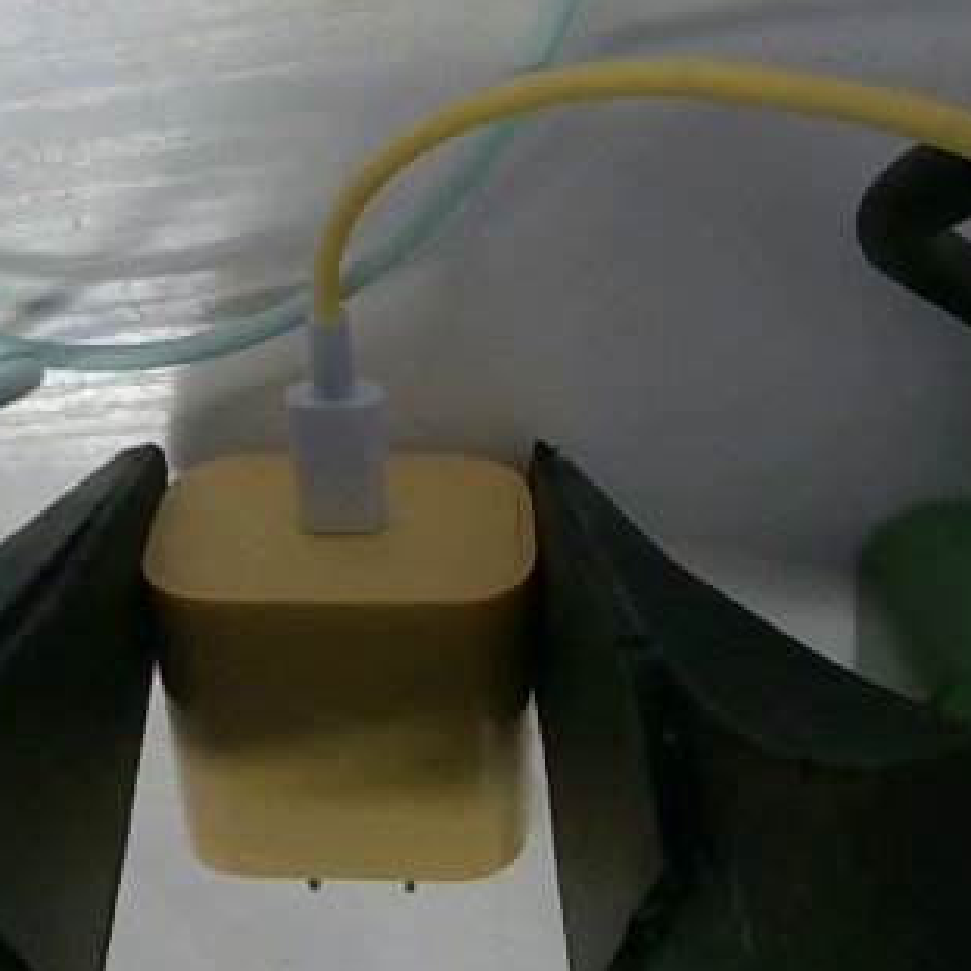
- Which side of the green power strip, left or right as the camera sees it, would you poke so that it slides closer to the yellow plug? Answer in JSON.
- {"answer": "right"}
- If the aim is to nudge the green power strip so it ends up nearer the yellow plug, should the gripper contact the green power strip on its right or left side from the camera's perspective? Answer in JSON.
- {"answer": "right"}
